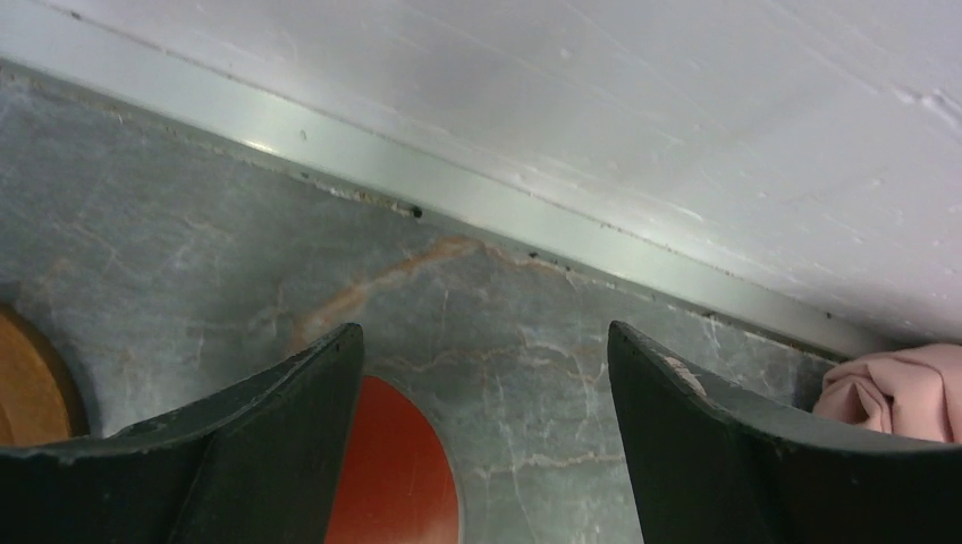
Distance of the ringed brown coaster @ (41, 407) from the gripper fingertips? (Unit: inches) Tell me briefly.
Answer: It's 4.3 inches.
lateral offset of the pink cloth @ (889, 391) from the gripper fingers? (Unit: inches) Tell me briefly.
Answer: For the pink cloth @ (889, 391): 6.3 inches to the right.
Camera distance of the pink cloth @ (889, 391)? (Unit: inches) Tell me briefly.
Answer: 7.5 inches, roughly.
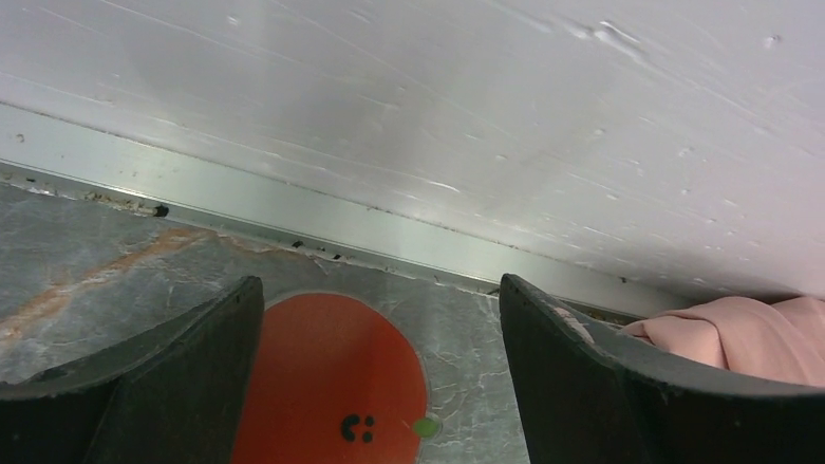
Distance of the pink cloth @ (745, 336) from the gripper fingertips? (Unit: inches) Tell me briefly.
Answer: It's 5.8 inches.
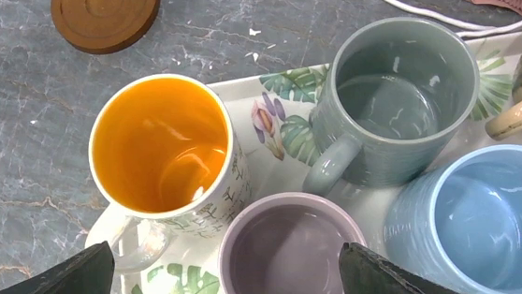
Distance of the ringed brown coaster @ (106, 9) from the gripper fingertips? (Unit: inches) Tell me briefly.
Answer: It's 13.5 inches.
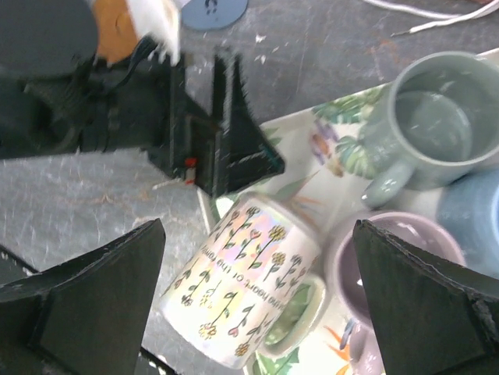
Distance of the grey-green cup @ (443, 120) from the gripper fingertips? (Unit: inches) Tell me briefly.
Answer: It's 9.4 inches.
